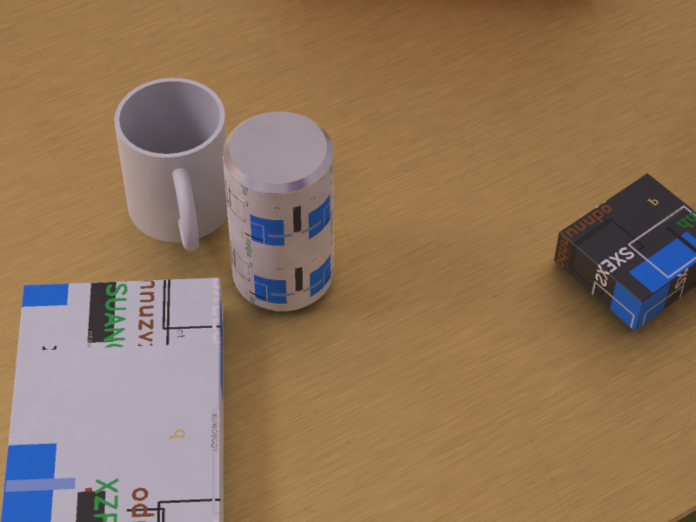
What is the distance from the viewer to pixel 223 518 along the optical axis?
35.43 inches

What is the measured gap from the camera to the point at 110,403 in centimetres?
91.8

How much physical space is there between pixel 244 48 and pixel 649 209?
329mm

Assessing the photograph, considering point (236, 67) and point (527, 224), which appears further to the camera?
point (236, 67)

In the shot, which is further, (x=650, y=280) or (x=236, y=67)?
(x=236, y=67)

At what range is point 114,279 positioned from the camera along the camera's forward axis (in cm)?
101.8

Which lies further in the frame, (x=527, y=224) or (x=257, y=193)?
(x=527, y=224)

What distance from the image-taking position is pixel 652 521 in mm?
909

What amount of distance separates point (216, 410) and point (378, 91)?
1.031 feet

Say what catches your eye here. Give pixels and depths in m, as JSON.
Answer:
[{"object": "box", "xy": [633, 250], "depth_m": 0.996}]

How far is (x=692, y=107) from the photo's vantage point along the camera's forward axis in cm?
111.9

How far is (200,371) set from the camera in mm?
932

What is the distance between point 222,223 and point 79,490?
238 millimetres

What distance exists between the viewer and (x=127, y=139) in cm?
98.3

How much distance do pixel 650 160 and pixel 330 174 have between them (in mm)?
273

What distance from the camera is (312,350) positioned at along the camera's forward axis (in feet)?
3.23

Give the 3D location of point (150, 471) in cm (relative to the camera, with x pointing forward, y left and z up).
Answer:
(88.9, 11.3, -12.0)

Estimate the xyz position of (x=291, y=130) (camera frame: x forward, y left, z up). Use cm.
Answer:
(93.5, 3.4, 7.8)
